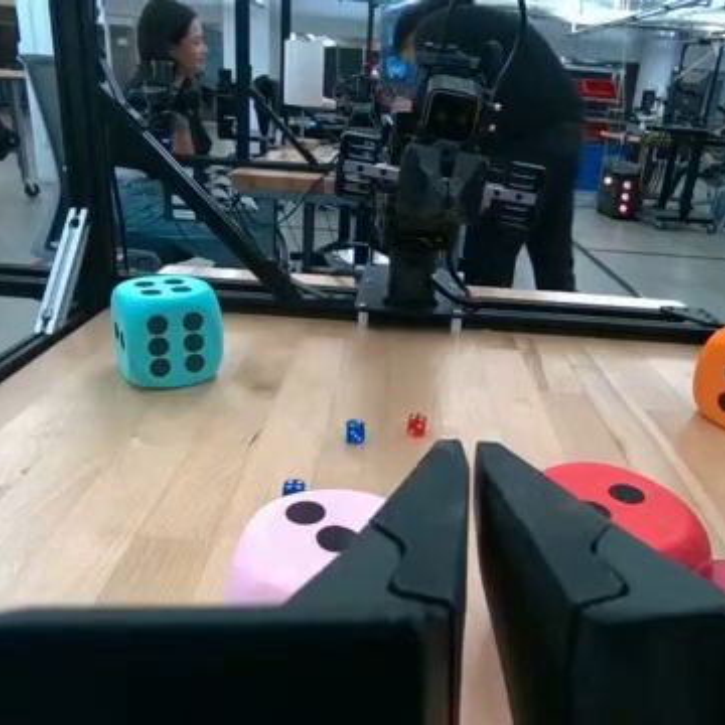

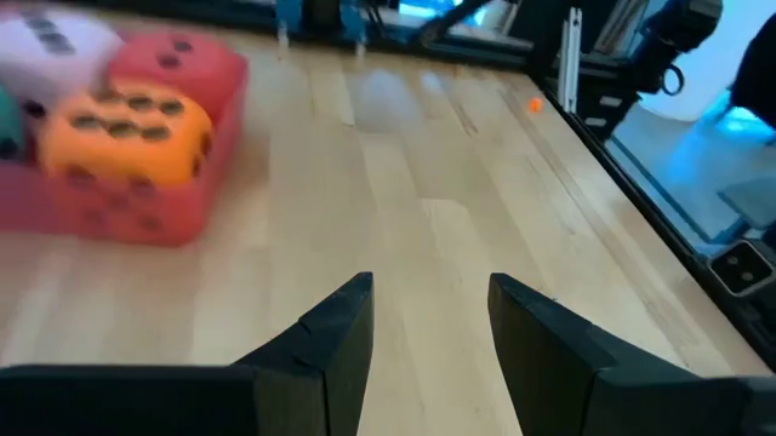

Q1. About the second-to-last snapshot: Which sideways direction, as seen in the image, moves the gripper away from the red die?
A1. left

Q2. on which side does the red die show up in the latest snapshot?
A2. left

